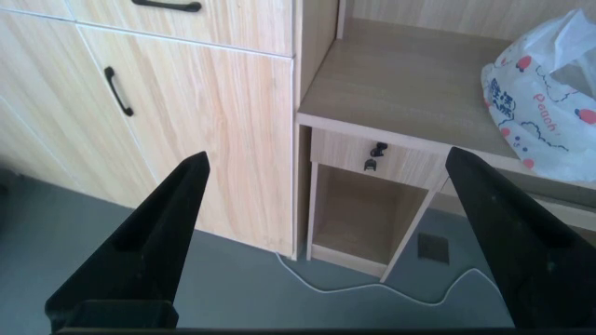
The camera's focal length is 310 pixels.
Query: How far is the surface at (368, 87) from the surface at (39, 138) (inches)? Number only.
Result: 39
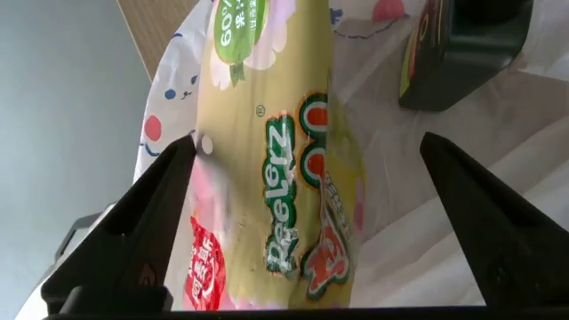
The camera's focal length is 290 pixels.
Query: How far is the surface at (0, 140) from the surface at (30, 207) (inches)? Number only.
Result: 13
